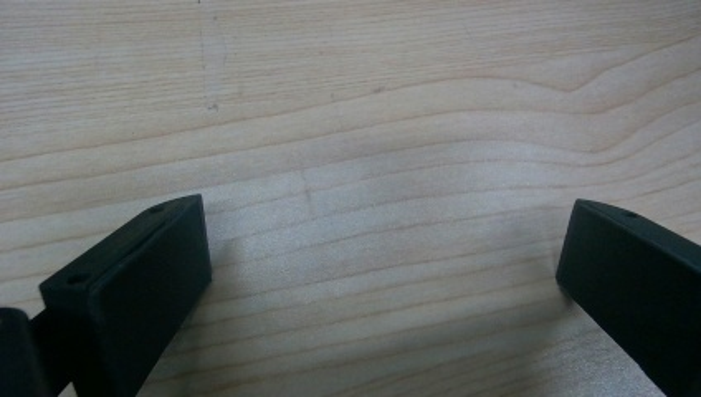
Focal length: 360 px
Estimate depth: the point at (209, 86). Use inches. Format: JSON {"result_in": 4.9}
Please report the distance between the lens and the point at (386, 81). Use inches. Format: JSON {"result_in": 5.0}
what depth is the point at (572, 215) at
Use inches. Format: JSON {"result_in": 3.3}
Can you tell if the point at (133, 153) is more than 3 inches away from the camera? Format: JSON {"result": true}
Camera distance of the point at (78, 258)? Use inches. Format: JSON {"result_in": 2.4}
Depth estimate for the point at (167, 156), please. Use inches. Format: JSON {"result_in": 4.5}
